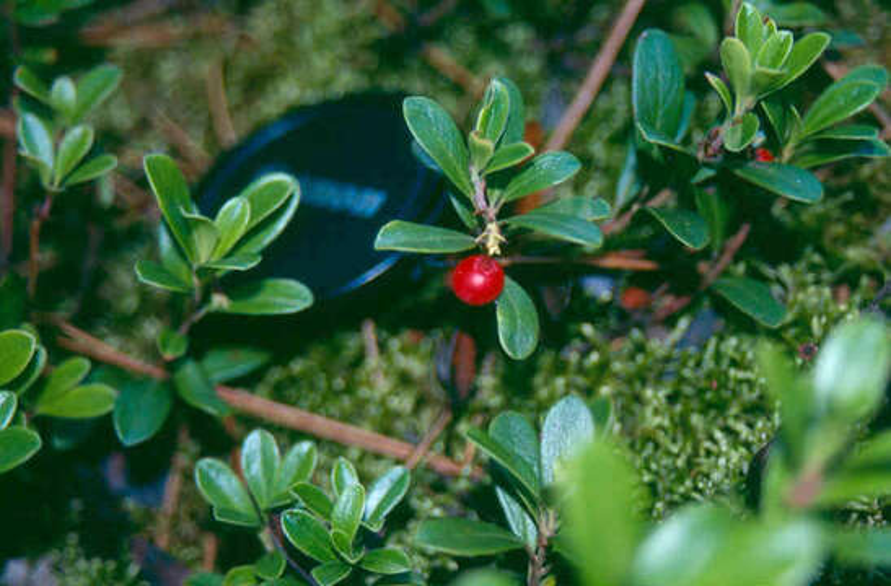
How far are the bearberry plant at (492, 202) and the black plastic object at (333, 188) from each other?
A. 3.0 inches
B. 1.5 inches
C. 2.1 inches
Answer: C. 2.1 inches
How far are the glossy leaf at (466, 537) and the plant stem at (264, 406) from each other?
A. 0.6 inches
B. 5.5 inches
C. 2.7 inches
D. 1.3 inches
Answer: C. 2.7 inches
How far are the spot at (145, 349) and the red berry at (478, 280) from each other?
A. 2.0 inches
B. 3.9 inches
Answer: B. 3.9 inches
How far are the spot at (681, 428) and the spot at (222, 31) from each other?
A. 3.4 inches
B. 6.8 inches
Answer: B. 6.8 inches
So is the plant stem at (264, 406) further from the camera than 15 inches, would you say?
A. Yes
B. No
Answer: B. No
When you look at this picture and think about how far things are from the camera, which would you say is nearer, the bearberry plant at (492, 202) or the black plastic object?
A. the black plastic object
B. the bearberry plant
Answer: B. the bearberry plant
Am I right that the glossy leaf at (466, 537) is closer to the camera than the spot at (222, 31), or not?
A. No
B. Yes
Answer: B. Yes
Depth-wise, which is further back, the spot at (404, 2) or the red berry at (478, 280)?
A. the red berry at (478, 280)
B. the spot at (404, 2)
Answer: B. the spot at (404, 2)
